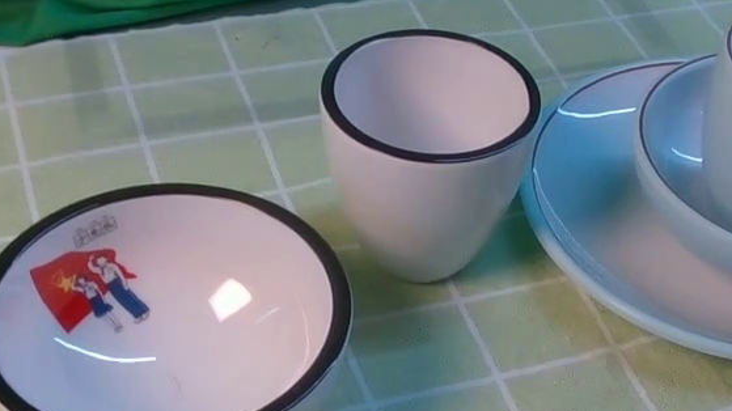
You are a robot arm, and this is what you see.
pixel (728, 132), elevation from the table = 6.8 centimeters
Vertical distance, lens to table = 32.0 centimeters
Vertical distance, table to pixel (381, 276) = 0.0 centimeters
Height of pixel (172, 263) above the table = 2.7 centimeters
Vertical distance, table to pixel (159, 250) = 3.1 centimeters
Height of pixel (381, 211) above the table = 4.6 centimeters
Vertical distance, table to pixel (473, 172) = 7.1 centimeters
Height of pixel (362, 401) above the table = 0.0 centimeters
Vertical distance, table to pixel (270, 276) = 3.6 centimeters
